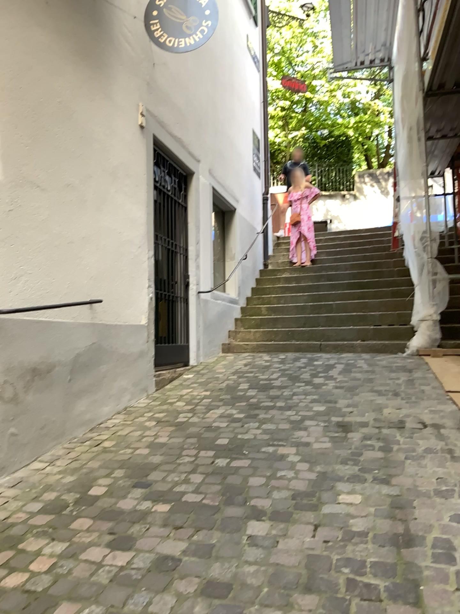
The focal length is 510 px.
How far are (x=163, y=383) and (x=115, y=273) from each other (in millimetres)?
1372

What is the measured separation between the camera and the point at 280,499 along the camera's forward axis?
2.21 metres

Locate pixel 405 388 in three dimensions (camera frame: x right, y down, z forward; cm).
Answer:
(134, 64, 394)

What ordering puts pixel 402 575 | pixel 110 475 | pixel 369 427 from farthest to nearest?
1. pixel 369 427
2. pixel 110 475
3. pixel 402 575

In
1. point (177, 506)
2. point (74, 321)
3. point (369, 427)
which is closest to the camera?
point (177, 506)

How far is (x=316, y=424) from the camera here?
3.19m

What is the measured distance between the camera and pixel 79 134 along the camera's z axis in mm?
3453

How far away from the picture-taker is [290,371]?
486 cm

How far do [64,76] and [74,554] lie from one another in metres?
2.82

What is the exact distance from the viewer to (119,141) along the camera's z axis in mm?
4012

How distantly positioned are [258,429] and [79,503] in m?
1.23

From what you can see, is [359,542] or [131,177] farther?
[131,177]

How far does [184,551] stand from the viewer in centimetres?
184

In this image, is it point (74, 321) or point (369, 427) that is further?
point (74, 321)

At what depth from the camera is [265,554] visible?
5.87ft

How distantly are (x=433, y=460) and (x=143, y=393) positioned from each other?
239cm

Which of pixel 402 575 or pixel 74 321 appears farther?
pixel 74 321

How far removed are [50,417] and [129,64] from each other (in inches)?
113

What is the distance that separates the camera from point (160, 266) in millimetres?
4980

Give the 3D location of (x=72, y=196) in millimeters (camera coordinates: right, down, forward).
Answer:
(-1039, -708, 3350)

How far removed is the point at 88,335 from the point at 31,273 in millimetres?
713

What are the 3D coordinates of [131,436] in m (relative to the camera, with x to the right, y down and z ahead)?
(-0.62, 0.82, 3.20)

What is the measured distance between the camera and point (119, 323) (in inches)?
155
